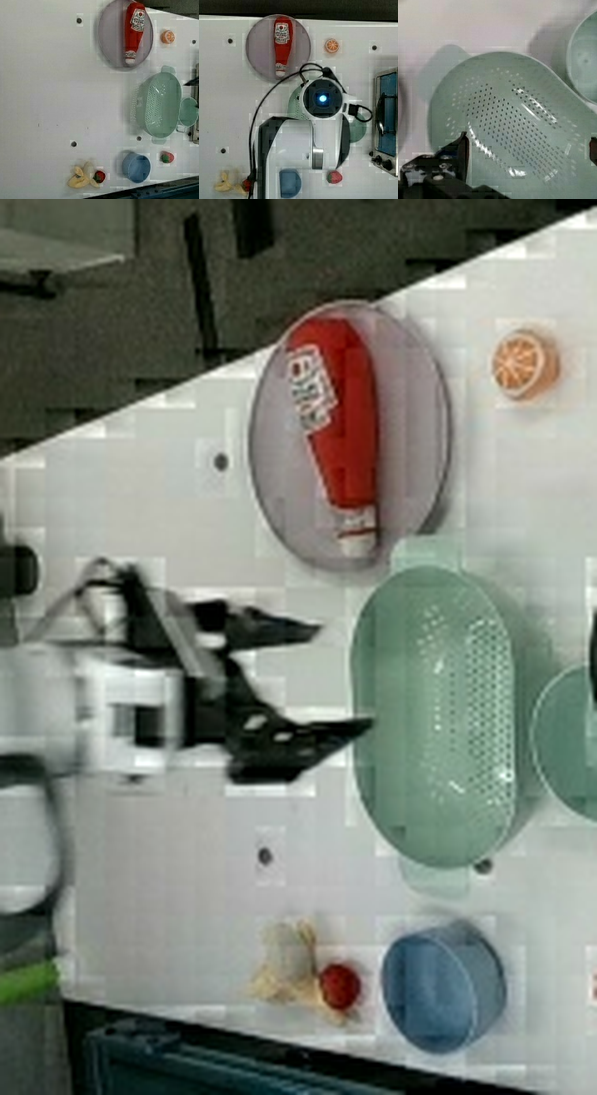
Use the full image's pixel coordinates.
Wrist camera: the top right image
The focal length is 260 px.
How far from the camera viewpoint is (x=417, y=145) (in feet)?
1.153

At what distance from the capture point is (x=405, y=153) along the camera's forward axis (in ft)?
1.151

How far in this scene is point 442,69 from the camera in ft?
1.168

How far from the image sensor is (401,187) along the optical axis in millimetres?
94

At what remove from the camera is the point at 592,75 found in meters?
0.354

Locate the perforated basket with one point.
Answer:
(523,128)
